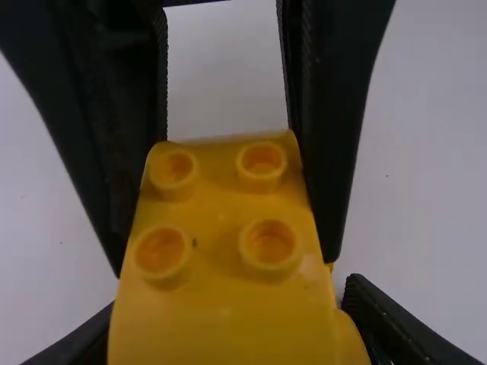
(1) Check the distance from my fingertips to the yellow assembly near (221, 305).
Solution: approx 5.2 cm
